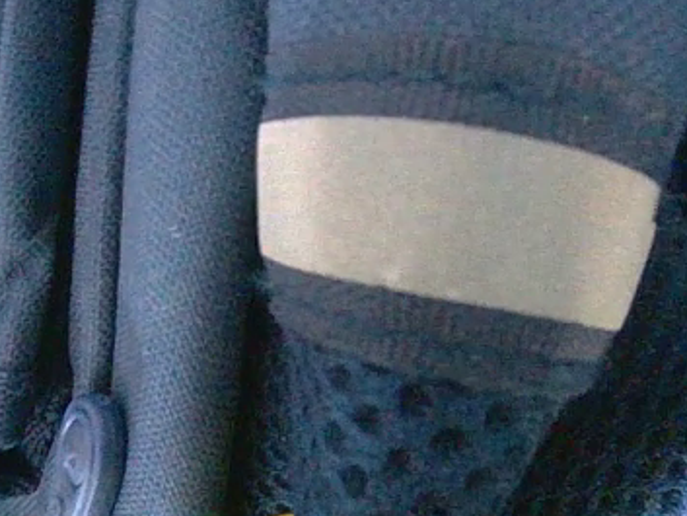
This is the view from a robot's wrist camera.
<question>Distance, pixel 211,281 to pixel 452,119, in cm? Number only.</question>
<answer>4.5</answer>
<question>Is it pixel 265,470 or pixel 452,119 that's closer to the camera?</question>
<answer>pixel 452,119</answer>
<question>What distance is pixel 277,61 from the camera at, in cm? Number only.</question>
<answer>6.1</answer>
<question>Depth check: which is nearer the camera, pixel 211,281 or pixel 536,372?</question>
<answer>pixel 536,372</answer>
